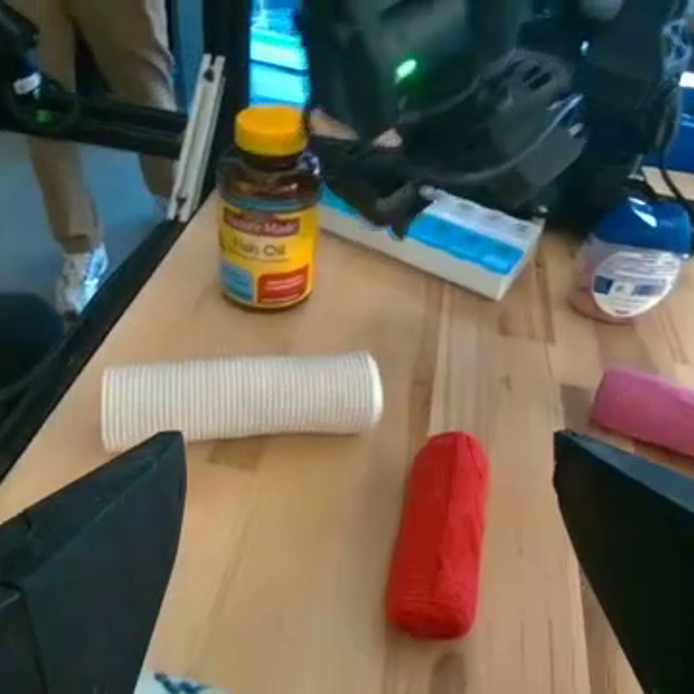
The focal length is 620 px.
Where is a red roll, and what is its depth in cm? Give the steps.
Pixel: (436, 556)
Opposite edges: (428, 637), (446, 434)
Span in pixels = sqrt((446 - 428)^2 + (637 - 434)^2) = 204 px
Actual span ≈ 10.4 cm
Depth = focal length * actual span / span in pixels = 620 * 10.4 / 204 = 31.6 cm
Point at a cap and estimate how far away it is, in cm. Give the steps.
Pixel: (268, 133)
Opposite edges: (236, 131), (303, 131)
Span in pixels = 303 - 236 = 67 px
Actual span ≈ 4.3 cm
Depth = focal length * actual span / span in pixels = 620 * 4.3 / 67 = 39.8 cm
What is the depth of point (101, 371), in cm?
40.8
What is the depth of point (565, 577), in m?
0.327
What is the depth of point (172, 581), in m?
0.307
